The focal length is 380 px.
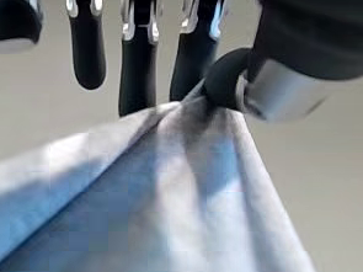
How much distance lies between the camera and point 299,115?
0.351ft

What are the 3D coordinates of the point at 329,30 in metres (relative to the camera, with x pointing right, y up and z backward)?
(0.027, 0.020, -0.074)

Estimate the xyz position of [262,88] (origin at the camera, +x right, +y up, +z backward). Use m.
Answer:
(0.020, 0.012, -0.100)

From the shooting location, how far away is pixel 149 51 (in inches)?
6.15

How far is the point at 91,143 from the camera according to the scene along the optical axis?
14.8 cm

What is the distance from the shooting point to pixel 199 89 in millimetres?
139

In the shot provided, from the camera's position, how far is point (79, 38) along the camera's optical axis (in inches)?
6.22

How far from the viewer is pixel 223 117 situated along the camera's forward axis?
13.8 centimetres

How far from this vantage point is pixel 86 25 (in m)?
0.154

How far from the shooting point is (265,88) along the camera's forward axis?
9.9cm

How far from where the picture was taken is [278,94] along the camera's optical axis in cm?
9.9
